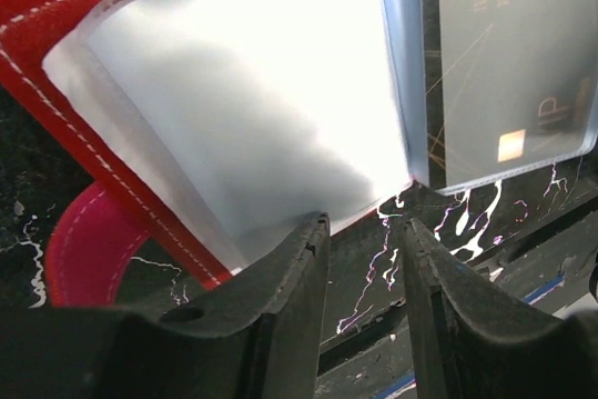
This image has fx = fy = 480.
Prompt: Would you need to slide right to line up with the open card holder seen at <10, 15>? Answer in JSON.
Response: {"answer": false}

